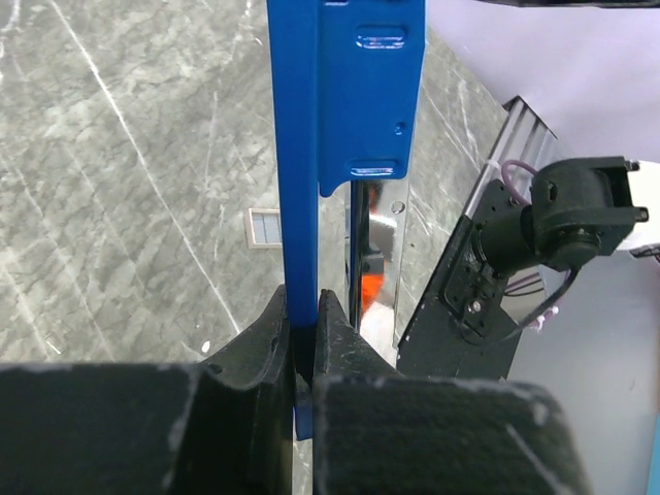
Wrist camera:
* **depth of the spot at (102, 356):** 0.249m
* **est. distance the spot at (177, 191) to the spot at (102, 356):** 0.126m
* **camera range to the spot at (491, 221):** 0.432m
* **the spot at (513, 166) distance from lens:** 0.539m
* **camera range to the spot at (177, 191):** 0.304m
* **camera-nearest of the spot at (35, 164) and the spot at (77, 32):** the spot at (35, 164)
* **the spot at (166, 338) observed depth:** 0.269m
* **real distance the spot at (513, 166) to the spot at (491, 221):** 0.153m
